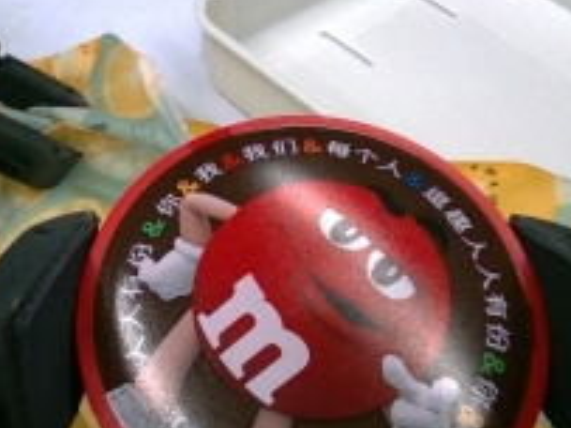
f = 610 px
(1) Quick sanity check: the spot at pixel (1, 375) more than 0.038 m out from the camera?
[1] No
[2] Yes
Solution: [2]
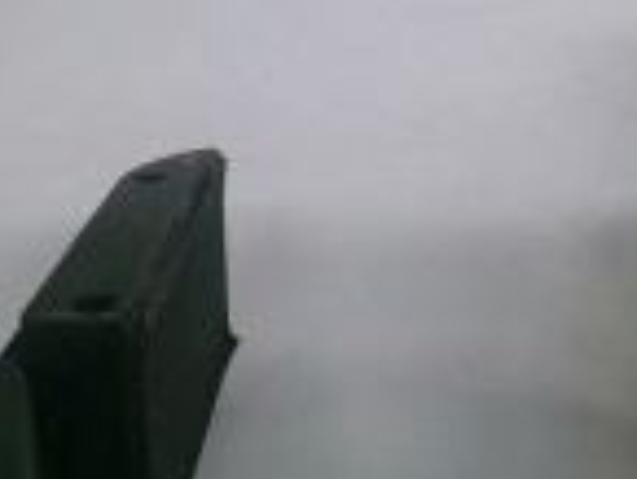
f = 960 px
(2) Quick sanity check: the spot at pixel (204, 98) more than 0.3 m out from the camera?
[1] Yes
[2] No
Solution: [2]
